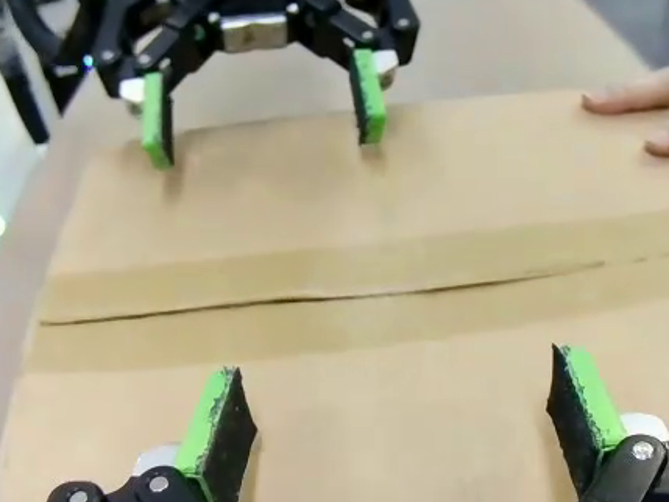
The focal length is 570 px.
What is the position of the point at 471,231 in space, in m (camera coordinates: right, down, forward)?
(0.051, -0.007, 0.206)

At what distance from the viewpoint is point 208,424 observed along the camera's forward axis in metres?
0.116

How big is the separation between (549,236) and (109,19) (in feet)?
0.758

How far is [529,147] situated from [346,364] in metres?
0.137

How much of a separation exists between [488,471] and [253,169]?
16.4 centimetres

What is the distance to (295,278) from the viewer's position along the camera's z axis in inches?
7.76

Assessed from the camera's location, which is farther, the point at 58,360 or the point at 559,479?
the point at 58,360

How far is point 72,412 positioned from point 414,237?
0.439ft

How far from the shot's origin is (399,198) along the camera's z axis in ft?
0.731

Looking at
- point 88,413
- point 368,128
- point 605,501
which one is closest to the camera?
point 605,501

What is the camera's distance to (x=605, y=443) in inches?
3.80

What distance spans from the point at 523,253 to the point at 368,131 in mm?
87

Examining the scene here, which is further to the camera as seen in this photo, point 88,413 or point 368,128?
point 368,128

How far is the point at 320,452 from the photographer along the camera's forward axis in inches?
5.75

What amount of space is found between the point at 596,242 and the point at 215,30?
0.202 metres

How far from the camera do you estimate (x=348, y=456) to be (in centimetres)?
14.4

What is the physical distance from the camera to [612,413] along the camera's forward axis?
104 millimetres

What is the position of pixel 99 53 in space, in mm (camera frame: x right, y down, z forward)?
(-117, -95, 250)

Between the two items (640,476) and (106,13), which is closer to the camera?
(640,476)

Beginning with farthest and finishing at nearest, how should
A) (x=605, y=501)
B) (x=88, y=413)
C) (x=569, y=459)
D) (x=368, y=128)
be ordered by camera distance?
(x=368, y=128) > (x=88, y=413) > (x=569, y=459) > (x=605, y=501)

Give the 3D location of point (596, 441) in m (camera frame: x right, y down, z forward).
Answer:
(0.051, 0.038, 0.099)

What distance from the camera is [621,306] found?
17.1cm

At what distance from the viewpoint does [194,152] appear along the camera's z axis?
0.862 feet
